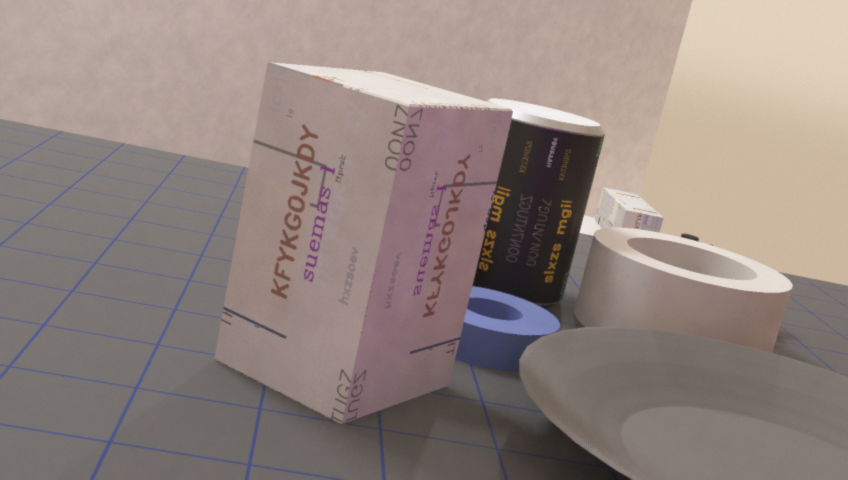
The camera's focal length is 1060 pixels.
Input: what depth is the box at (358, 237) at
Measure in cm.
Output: About 39.4 cm.
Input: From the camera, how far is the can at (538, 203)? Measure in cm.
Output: About 59.5 cm.
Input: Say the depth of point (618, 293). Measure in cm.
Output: About 58.3 cm.
